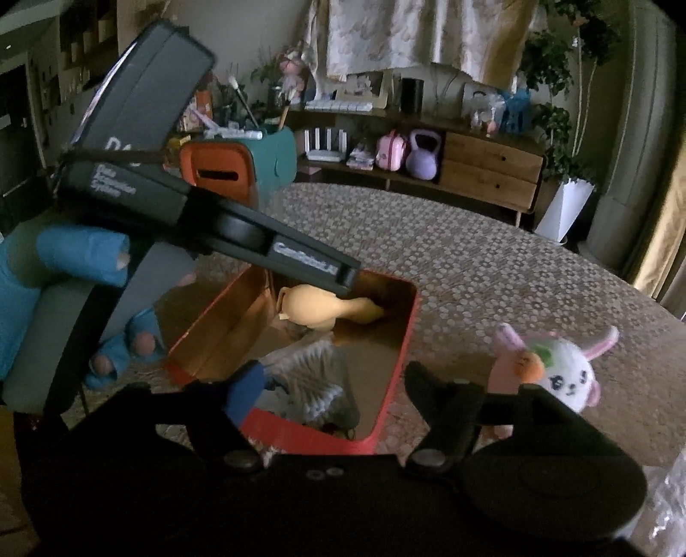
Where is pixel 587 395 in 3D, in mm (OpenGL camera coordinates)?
(223, -92, -208)

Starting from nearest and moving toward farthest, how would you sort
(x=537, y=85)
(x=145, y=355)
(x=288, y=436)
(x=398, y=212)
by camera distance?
(x=145, y=355), (x=288, y=436), (x=398, y=212), (x=537, y=85)

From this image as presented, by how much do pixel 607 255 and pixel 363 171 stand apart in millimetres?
1440

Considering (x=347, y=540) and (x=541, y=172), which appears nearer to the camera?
(x=347, y=540)

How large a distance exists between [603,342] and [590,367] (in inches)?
1.00

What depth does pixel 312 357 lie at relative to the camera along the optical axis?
28.9 cm

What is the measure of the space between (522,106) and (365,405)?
181.5 centimetres

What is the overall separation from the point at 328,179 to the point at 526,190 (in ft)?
3.802

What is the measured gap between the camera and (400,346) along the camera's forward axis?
1.094 feet

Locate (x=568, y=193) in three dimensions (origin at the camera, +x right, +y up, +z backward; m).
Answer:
(1.145, 0.488, -1.214)

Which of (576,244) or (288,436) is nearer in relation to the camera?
(288,436)

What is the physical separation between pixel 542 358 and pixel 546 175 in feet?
4.716

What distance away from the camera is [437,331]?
1.168 feet

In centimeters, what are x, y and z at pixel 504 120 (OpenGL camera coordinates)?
(92.6, 95.2, -139.7)

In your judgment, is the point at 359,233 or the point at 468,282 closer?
the point at 468,282

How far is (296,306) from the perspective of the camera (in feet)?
1.026

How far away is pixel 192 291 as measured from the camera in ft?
1.319

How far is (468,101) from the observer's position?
4.648ft

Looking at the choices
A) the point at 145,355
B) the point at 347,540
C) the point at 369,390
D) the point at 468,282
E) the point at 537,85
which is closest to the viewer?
the point at 347,540

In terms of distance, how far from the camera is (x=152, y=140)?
105mm

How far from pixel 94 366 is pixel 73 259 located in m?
0.057

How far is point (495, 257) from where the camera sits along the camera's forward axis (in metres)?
0.474

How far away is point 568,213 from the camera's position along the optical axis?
1.303m
